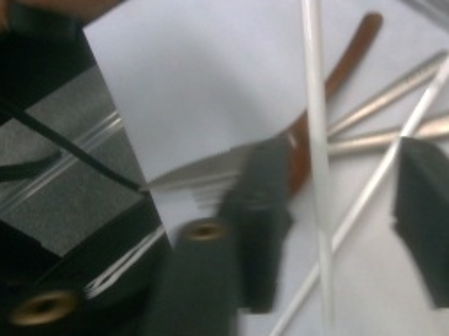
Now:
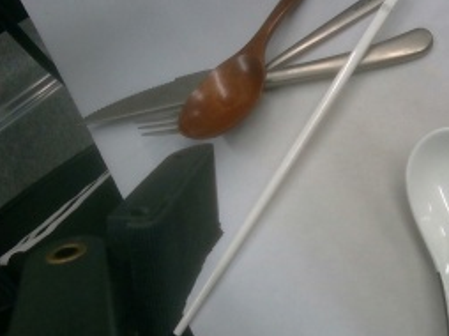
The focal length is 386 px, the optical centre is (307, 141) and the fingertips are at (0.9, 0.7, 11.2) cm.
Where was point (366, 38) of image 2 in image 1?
[417, 112]
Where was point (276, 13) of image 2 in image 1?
[327, 84]
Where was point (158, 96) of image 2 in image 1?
[213, 164]
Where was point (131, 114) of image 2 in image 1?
[189, 180]
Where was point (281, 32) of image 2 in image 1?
[331, 103]
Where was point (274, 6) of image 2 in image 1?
[325, 77]
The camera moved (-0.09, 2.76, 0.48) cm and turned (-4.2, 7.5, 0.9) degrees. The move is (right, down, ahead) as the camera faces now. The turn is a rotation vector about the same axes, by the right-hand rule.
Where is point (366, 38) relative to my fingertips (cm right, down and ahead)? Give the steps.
Match in image 1: (417, 112)
Lens distortion: small
Corrected for the turn = (417, 112) rotated by (4.2, -7.5, -0.9) degrees = (364, 83)
Disparity in y = 83 - 38 = 45 px
Pixels from centre = 83 - 141 = -58 px
Depth = (focal length · move down - pixels from centre · move ahead) / disparity = (386 · 2.76 - (-58) · 0.48) / 45 = (1065.36 - (-27.84)) / 45 = 1093.2 / 45 = 24.3 cm
Right of the camera = (x - centre x) · depth / focal length = (366 - 307) · 24.3 / 386 = 3.7 cm
Down from the camera = (y - centre y) · depth / focal length = (38 - 141) · 24.3 / 386 = -6.5 cm
From the fingertips = (right, down, depth) - fingertips = (3.7, -6.5, 24.3) - (0.9, 0.7, 11.2) = (2.8, -7.2, 13.1) cm
Between the fingers? no
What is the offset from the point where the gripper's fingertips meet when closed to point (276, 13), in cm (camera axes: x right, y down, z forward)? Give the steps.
Match in image 1: (327, 84)
Lens distortion: small
Corrected for the turn = (327, 84) rotated by (4.2, -7.5, -0.9) degrees = (275, 55)
Disparity in y = 55 - 13 = 42 px
Pixels from centre = 55 - 141 = -86 px
Depth = (focal length · move down - pixels from centre · move ahead) / disparity = (386 · 2.76 - (-86) · 0.48) / 42 = (1065.36 - (-41.28)) / 42 = 1106.64 / 42 = 26.3 cm
Right of the camera = (x - centre x) · depth / focal length = (276 - 307) · 26.3 / 386 = -2.1 cm
Down from the camera = (y - centre y) · depth / focal length = (13 - 141) · 26.3 / 386 = -8.7 cm
From the fingertips = (right, down, depth) - fingertips = (-2.1, -8.7, 26.3) - (0.9, 0.7, 11.2) = (-3.0, -9.4, 15.1) cm
Between the fingers? no
